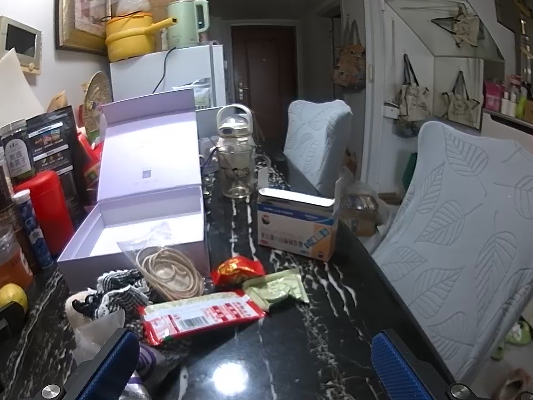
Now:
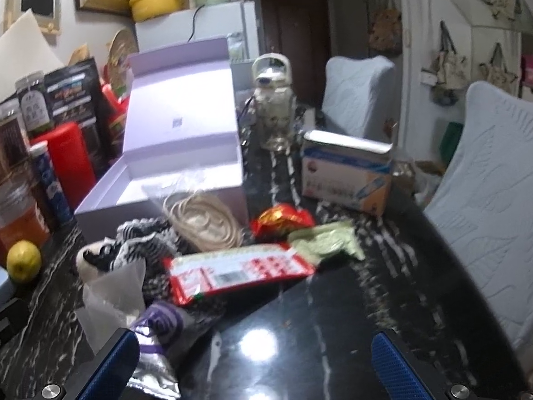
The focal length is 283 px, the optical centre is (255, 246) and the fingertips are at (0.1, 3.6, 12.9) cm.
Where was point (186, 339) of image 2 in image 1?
[158, 373]
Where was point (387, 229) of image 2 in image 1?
[332, 273]
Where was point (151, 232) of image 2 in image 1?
[126, 283]
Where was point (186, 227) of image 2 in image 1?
[155, 278]
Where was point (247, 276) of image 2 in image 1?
[207, 321]
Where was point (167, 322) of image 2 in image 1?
[143, 359]
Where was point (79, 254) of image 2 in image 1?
[68, 302]
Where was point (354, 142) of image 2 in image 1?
[302, 197]
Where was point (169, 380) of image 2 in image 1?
out of view
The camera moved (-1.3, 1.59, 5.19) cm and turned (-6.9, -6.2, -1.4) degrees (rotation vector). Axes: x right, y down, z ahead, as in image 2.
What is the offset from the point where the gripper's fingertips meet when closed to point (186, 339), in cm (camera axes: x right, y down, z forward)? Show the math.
Same point in image 1: (158, 373)
Lens distortion: too large to triangulate
Depth by eye ≈ 19.6 cm
Right of the camera ≈ -5.2 cm
Down from the camera ≈ 6.8 cm
From the fingertips = (right, down, depth) - fingertips = (-5.2, 6.8, 19.6) - (0.1, 3.6, 12.9) = (-5.3, 3.2, 6.7) cm
Is that point where the fingertips would close? no
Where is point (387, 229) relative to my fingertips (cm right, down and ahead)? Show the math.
Same point in image 1: (332, 273)
Lens distortion: too large to triangulate
Depth by eye ≈ 31.8 cm
Right of the camera ≈ 16.1 cm
Down from the camera ≈ -2.1 cm
From the fingertips = (right, down, depth) - fingertips = (16.1, -2.1, 31.8) - (0.1, 3.6, 12.9) = (16.0, -5.7, 18.9) cm
Is that point where the fingertips would close? no
